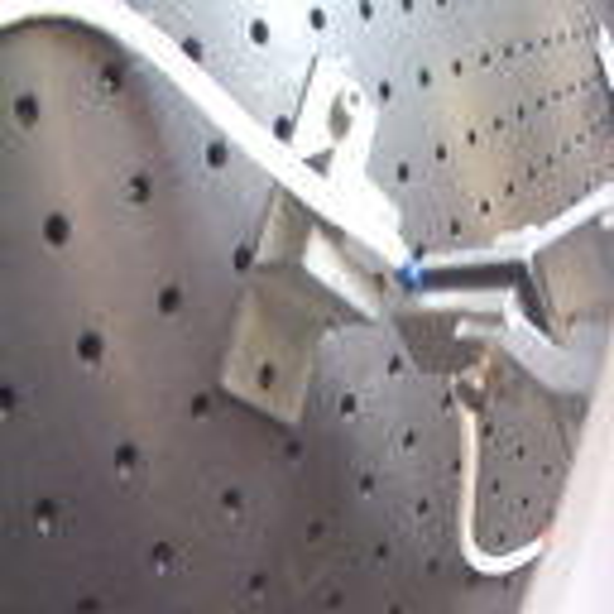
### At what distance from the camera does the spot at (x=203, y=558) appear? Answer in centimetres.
14.1 centimetres

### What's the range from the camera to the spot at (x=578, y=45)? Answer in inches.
11.5 inches

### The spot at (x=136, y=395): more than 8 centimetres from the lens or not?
yes

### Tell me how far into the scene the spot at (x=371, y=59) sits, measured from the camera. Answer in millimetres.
178 millimetres

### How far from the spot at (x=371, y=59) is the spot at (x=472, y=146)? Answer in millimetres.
64 millimetres

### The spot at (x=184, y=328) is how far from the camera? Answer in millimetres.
137 millimetres

